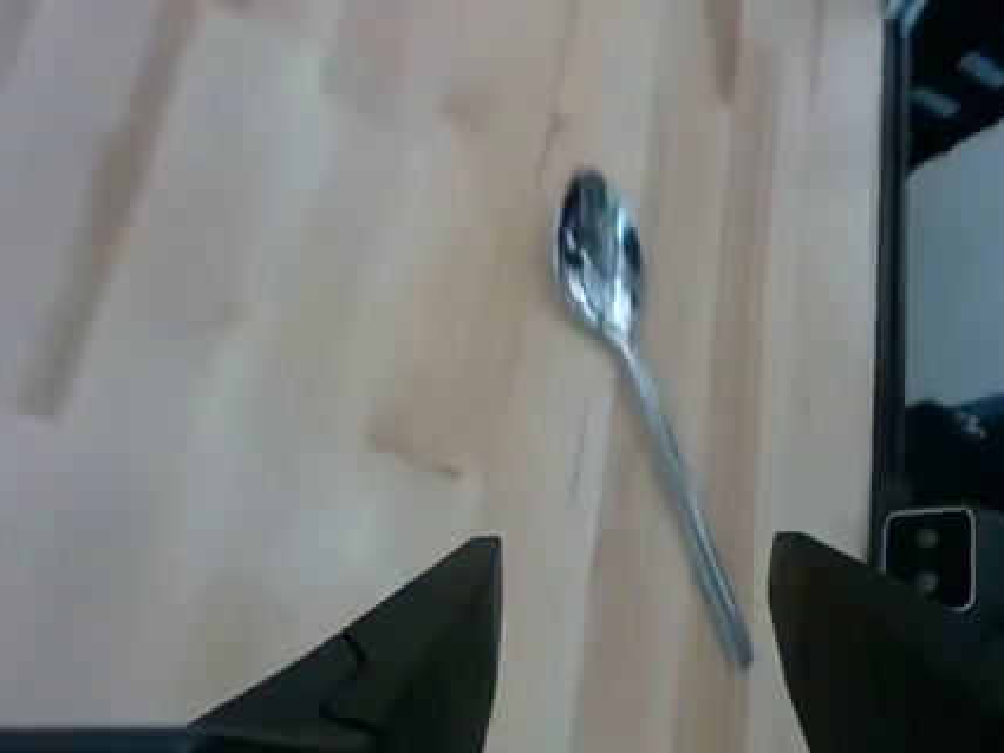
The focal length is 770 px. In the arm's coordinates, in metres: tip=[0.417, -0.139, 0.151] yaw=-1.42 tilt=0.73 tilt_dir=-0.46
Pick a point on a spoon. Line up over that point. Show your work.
Spoon: pixel (622, 331)
Where the gripper would land: (382, 590)
Error right in the image ≈ 0.087 m
Error up in the image ≈ 0.100 m
Image right, in the arm's axes = (cos(yaw), sin(yaw)) = (cos(-1.42), sin(-1.42)) = (0.150, -0.989)
Image up, in the arm's axes = (-sin(yaw), cos(yaw)) = (0.989, 0.150)
Move = error right × image right + error up × image up = 0.087 × (0.150, -0.989) + 0.100 × (0.989, 0.150) = (0.112, -0.071) m
New position = tip + move = (0.417, -0.139) + (0.112, -0.071) = (0.529, -0.210) m
Length of the move = √(0.112² + (-0.071)²) = 0.133 m
Lined up already (within 0.02 m)? 0.133 ≥ 0.02, so no
